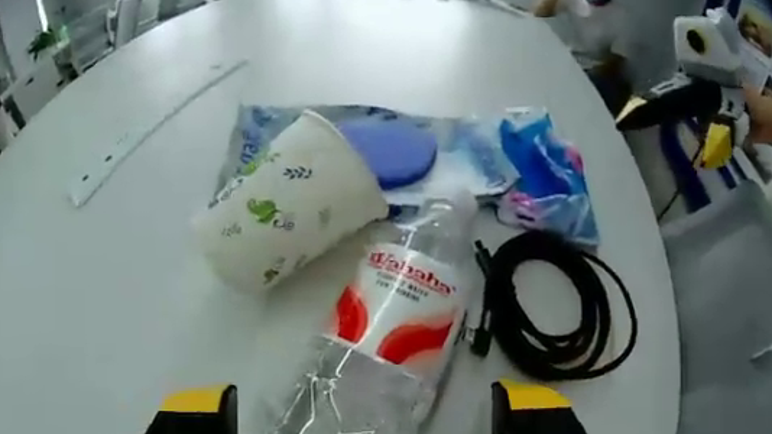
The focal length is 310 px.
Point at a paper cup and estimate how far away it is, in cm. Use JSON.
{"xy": [305, 191], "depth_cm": 12.7}
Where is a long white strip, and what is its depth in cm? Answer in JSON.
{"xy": [106, 162], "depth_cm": 23.2}
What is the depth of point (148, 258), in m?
0.178
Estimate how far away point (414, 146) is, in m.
0.228
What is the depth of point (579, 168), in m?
0.239
